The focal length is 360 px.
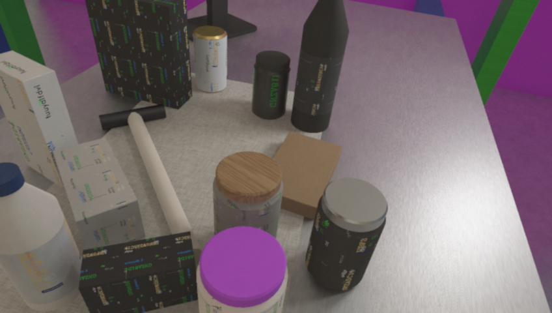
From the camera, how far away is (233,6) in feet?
4.04

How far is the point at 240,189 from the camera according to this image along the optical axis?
1.186 ft

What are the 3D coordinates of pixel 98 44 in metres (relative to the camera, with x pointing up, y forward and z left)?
(0.209, 0.666, 0.329)

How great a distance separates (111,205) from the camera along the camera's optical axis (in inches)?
16.12

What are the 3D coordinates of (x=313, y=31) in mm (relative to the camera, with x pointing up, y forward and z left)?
(198, 569, -59)

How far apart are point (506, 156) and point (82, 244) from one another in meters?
2.55

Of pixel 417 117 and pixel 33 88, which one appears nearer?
pixel 33 88

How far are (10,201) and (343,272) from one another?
328 millimetres

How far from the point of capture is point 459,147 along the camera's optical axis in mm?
688

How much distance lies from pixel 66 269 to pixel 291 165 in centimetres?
32.4

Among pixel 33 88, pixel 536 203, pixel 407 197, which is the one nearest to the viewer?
pixel 33 88

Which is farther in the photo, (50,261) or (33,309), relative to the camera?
(33,309)

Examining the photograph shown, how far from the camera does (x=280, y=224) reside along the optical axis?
0.50 m

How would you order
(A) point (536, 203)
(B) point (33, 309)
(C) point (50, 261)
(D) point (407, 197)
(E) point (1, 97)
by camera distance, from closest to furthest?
(C) point (50, 261) → (B) point (33, 309) → (E) point (1, 97) → (D) point (407, 197) → (A) point (536, 203)

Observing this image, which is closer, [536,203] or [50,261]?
[50,261]

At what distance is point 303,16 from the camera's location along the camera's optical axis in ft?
4.00

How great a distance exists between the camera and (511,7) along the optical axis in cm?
161.9

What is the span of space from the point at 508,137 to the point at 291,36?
2.14 m

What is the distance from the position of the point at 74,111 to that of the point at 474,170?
0.74 meters

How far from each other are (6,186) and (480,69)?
6.632 ft

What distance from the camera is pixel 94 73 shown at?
785 millimetres

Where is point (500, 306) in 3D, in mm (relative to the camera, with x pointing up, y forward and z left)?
(-181, 432, -271)

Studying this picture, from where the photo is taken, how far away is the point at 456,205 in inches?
22.16
